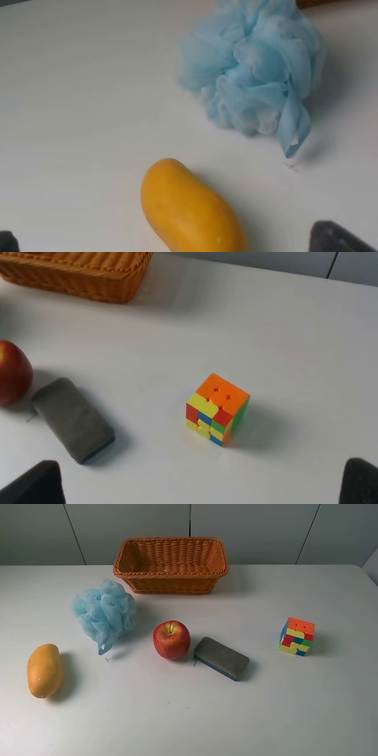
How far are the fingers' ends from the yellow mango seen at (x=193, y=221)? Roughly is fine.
19 cm
